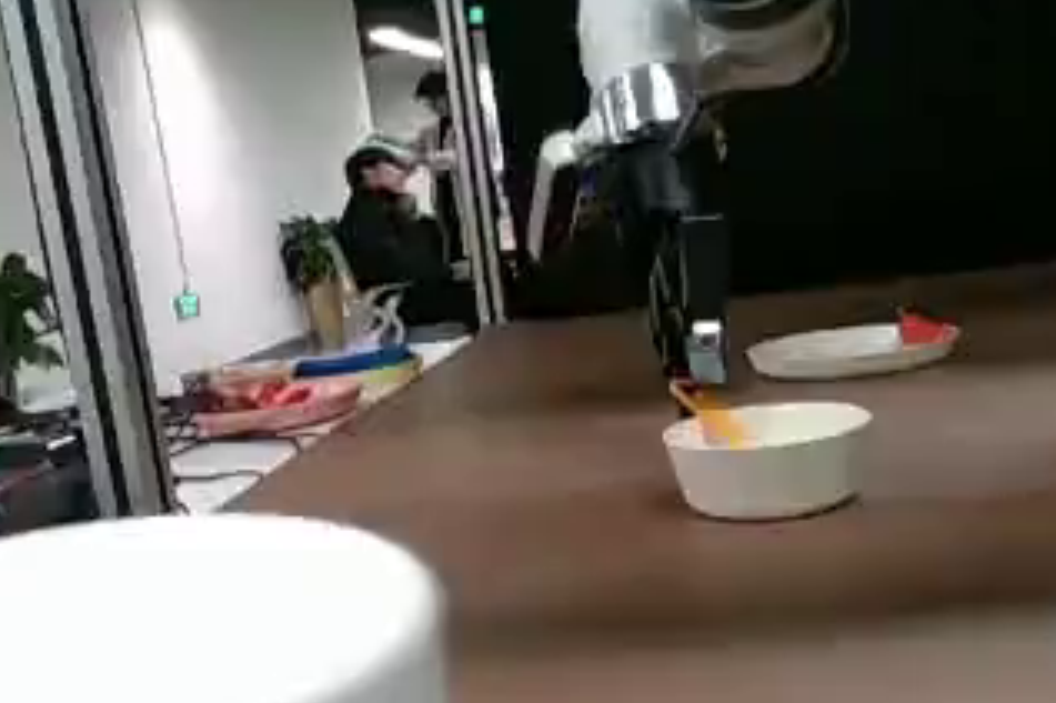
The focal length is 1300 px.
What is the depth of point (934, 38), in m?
1.654
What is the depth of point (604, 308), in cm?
188.5
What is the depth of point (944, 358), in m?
1.127
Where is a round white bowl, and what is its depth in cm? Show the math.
Location: (797, 471)
Edges: (673, 469), (856, 455)
Apparent size = √((856 - 673)² + (469 - 455)²) = 184 px
Physical size ≈ 10.0 cm
Depth = focal length × physical size / apparent size = 1300 × 10.0 / 184 = 70.7 cm
